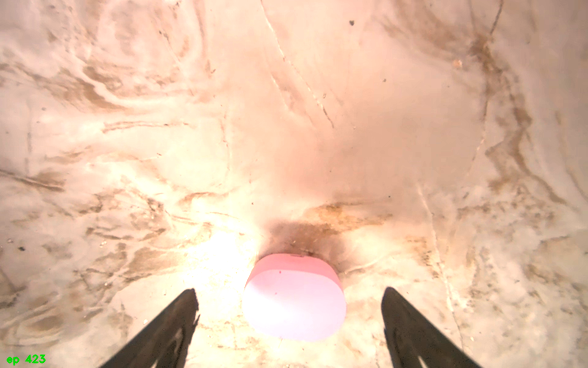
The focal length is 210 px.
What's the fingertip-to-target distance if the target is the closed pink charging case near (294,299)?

1in

